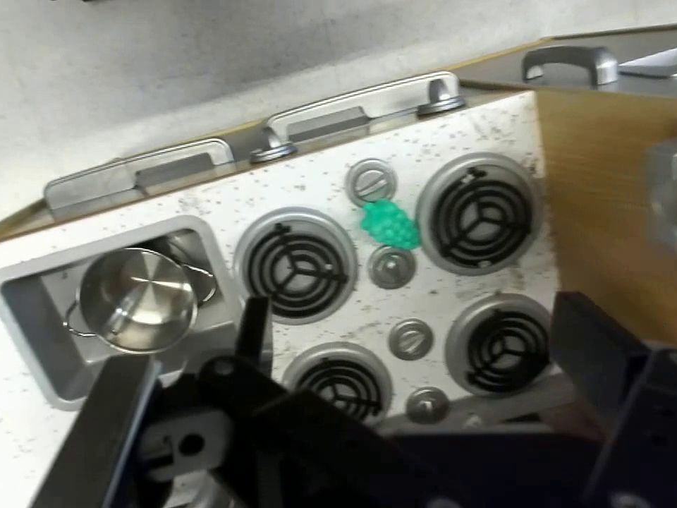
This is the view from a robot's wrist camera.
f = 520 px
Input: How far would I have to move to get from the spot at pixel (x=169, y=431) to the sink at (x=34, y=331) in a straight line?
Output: Straight line: 54.0 cm.
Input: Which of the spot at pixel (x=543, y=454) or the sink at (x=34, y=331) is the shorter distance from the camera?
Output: The spot at pixel (x=543, y=454), it seems.
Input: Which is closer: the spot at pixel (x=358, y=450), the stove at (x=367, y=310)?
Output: The spot at pixel (x=358, y=450) is in front.
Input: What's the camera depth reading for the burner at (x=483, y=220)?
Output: 53.4 cm from the camera.
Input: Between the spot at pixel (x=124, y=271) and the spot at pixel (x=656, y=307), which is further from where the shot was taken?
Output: That would be the spot at pixel (x=124, y=271).
